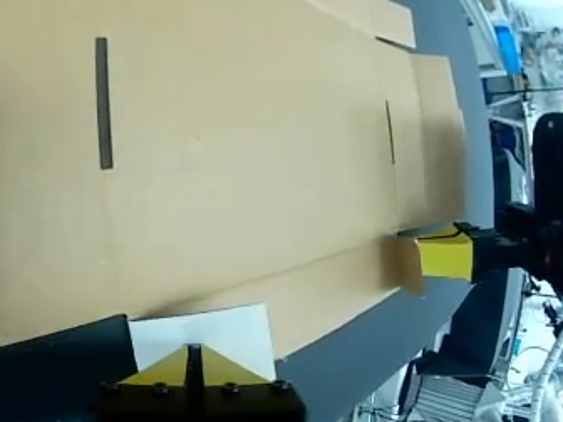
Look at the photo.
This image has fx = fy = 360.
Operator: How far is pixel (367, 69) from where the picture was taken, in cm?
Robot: About 21.8 cm
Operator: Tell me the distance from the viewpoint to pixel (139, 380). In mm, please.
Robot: About 78 mm
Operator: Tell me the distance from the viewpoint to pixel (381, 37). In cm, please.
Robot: About 24.1 cm
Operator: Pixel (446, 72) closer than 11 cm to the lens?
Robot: No
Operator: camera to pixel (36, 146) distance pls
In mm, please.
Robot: About 80 mm
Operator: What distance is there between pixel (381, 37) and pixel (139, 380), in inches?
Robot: About 10.5 in
